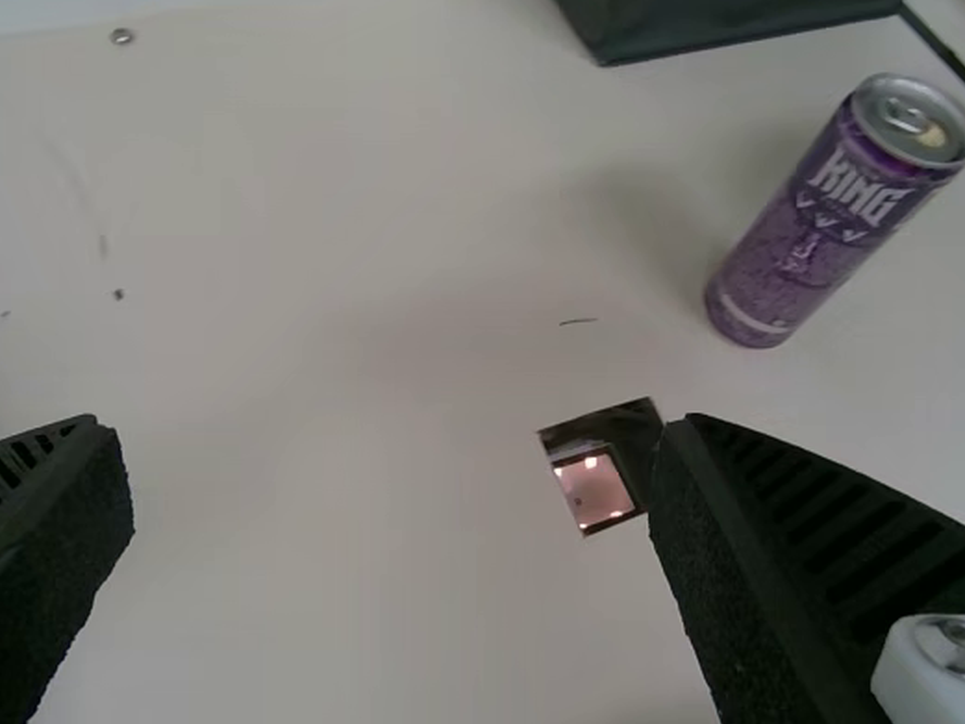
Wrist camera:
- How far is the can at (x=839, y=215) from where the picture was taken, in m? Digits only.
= 0.323
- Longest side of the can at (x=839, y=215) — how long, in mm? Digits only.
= 156
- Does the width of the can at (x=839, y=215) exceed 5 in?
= no
